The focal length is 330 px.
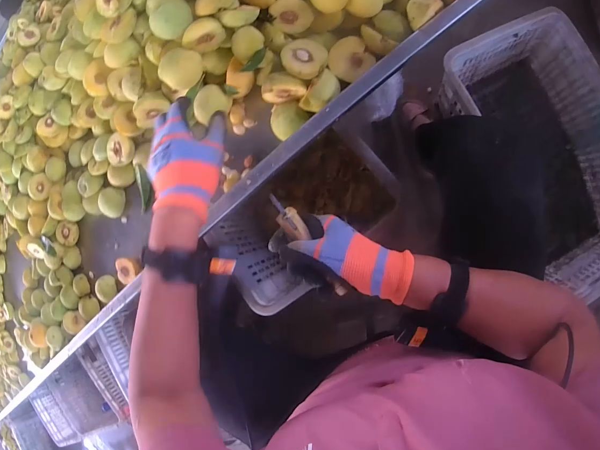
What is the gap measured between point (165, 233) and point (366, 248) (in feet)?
0.682

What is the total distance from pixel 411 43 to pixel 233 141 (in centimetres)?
29.1

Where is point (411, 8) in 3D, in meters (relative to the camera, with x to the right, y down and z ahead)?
(0.154, -0.270, 0.338)

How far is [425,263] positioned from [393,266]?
0.111 ft

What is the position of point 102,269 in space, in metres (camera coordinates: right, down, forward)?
(-0.399, 0.091, 0.582)

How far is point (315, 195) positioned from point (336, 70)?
0.436 metres

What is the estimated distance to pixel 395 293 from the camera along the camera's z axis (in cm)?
32.1

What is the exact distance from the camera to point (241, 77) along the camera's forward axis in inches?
16.40

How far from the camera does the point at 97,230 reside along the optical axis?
0.592 meters

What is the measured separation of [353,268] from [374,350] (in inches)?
6.17

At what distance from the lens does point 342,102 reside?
38.0cm

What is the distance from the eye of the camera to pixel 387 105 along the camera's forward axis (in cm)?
45.8

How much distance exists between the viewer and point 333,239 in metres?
0.337

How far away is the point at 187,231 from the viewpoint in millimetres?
332

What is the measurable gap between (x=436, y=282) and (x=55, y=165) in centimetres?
73.3

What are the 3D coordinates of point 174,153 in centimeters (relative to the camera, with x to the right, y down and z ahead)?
(-13.6, -8.0, 33.9)

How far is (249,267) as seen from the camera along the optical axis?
27.81 inches

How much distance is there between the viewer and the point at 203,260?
0.346 metres
